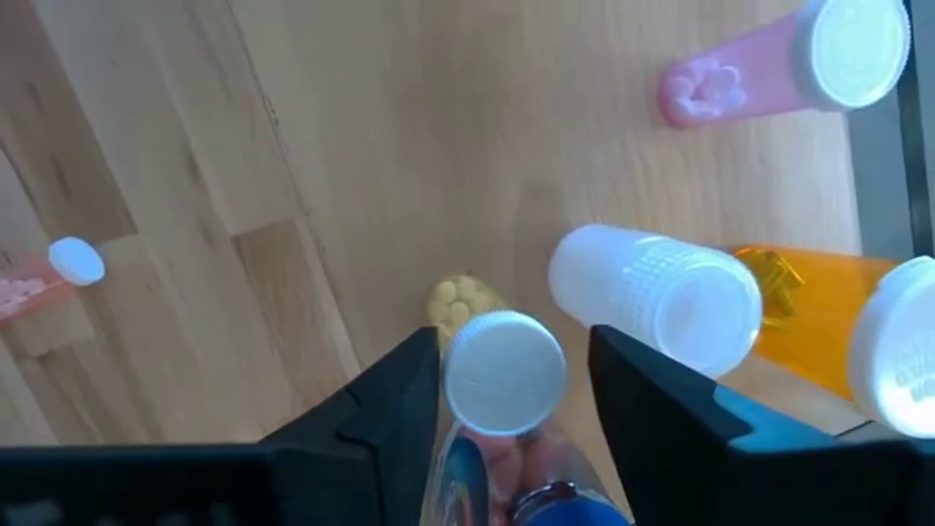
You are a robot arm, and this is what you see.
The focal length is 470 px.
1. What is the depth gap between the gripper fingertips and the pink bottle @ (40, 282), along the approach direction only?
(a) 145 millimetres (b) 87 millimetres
(a)
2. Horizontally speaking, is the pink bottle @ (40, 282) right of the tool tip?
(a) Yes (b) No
(b)
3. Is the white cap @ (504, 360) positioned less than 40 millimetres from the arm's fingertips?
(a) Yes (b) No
(a)
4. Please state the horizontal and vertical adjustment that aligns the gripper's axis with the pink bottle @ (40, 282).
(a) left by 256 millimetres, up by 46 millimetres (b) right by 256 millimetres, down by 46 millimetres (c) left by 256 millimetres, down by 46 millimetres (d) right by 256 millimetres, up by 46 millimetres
(c)
